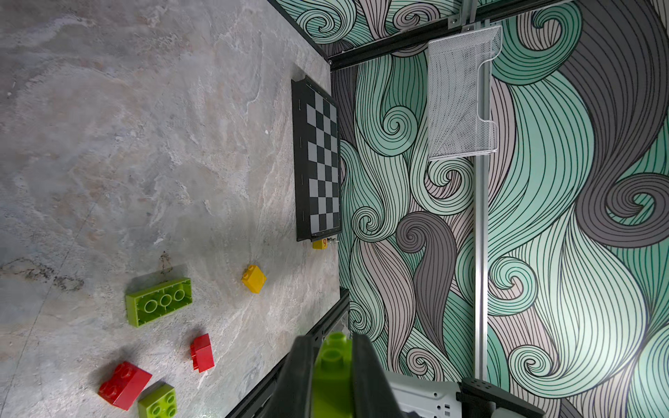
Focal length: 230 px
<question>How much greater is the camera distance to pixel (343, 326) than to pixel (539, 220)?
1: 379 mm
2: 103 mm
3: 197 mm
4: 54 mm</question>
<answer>3</answer>
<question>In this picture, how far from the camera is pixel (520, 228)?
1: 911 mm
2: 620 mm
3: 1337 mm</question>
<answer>2</answer>
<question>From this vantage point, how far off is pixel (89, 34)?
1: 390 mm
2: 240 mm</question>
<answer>2</answer>
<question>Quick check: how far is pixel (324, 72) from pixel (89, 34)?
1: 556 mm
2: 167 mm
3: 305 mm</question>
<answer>1</answer>
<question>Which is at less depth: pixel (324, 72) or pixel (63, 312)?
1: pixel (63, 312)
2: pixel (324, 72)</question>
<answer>1</answer>
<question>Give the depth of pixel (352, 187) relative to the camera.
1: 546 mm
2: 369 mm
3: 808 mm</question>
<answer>3</answer>
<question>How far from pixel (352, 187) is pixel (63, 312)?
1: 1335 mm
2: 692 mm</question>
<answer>2</answer>
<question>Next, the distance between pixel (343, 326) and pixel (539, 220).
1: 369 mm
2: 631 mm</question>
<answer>2</answer>
